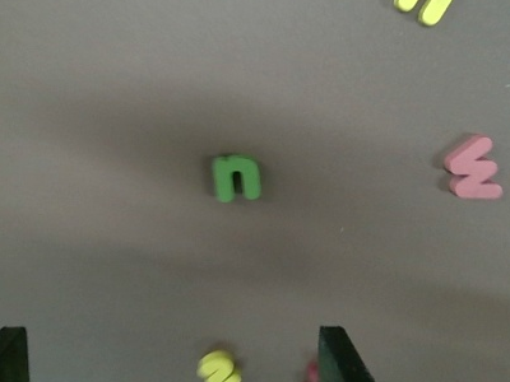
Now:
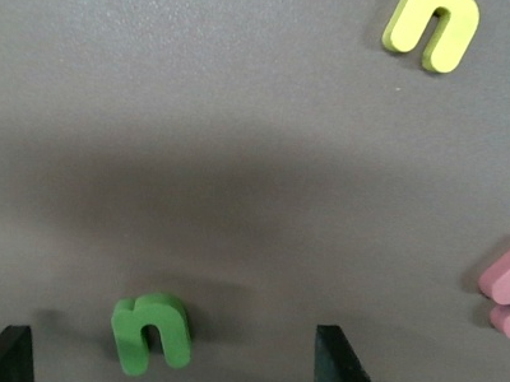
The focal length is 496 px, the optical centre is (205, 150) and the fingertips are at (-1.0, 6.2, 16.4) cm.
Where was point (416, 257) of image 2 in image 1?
[404, 143]
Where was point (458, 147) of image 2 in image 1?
[437, 73]
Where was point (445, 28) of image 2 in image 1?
out of view
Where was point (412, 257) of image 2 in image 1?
[402, 143]
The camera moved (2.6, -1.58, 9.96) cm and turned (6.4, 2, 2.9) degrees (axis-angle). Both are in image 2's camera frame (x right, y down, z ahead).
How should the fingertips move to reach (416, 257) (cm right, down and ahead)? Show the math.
In image 1: (404, 143)
Lens distortion: small
Without the rotation = (404, 143) rotated by (-6.4, -2, -2.9) degrees = (386, 189)
Shift in y = 189 - 257 = -68 px
Pixels from centre = 189 - 150 = 39 px
Depth = (focal length * move down - pixels from centre * move ahead) / shift = (496 * (-1.58) - 39 * 9.96) / (-68) = (-783.68 - 388.44) / (-68) = -1172.12 / (-68) = 17.2 cm
Right of the camera = (x - centre x) * depth / focal length = (416 - 205) * 17.2 / 496 = 7.3 cm
Down from the camera = (y - centre y) * depth / focal length = (257 - 150) * 17.2 / 496 = 3.7 cm
From the fingertips = (right, down, depth) - fingertips = (7.3, 3.7, 17.2) - (-1.0, 6.2, 16.4) = (8.3, -2.5, 0.8) cm
Between the fingers? no
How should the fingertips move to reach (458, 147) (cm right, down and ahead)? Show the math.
In image 1: (437, 73)
Lens distortion: small
Without the rotation = (437, 73) rotated by (-6.4, -2, -2.9) degrees = (411, 119)
Shift in x = 411 - 458 = -47 px
Pixels from centre = 411 - 205 = 206 px
Depth = (focal length * move right - pixels from centre * move ahead) / shift = (496 * 2.6 - 206 * 9.96) / (-47) = (1289.6 - 2051.76) / (-47) = -762.16 / (-47) = 16.2 cm
Right of the camera = (x - centre x) * depth / focal length = (458 - 205) * 16.2 / 496 = 8.3 cm
Down from the camera = (y - centre y) * depth / focal length = (147 - 150) * 16.2 / 496 = -0.1 cm
From the fingertips = (right, down, depth) - fingertips = (8.3, -0.1, 16.2) - (-1.0, 6.2, 16.4) = (9.3, -6.3, -0.2) cm
Between the fingers? no
